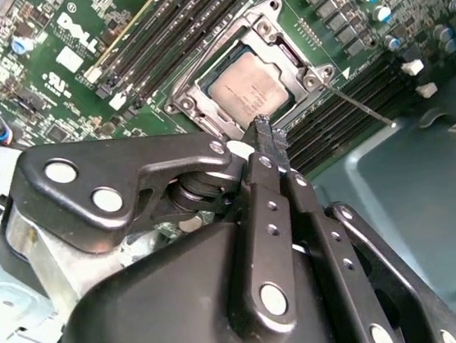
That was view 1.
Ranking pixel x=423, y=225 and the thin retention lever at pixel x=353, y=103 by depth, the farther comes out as the thin retention lever at pixel x=353, y=103.
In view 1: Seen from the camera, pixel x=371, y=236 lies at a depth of 10.7 cm.
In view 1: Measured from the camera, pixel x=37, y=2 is 19.0 cm away.
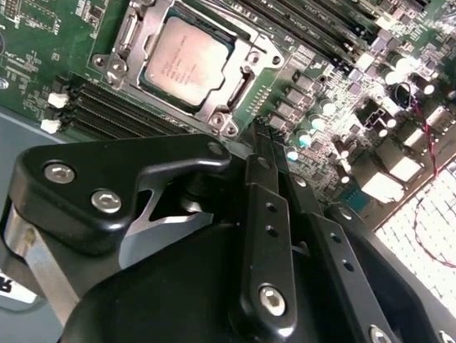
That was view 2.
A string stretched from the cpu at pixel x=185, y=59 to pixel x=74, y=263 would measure 15.0 cm.
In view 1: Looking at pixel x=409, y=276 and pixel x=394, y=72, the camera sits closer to pixel x=409, y=276.
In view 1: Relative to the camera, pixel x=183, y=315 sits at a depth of 6.1 cm.
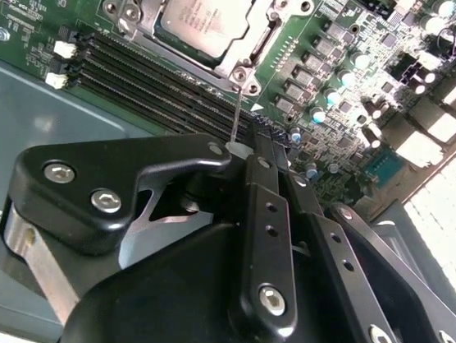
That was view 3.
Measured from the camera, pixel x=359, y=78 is 19.9 cm away.
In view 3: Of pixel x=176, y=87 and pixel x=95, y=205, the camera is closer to pixel x=95, y=205.
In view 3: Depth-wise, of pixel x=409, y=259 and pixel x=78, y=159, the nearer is pixel x=78, y=159.
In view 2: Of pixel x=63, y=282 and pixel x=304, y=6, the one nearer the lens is pixel x=63, y=282.
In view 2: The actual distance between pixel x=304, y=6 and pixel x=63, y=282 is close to 17.6 cm.
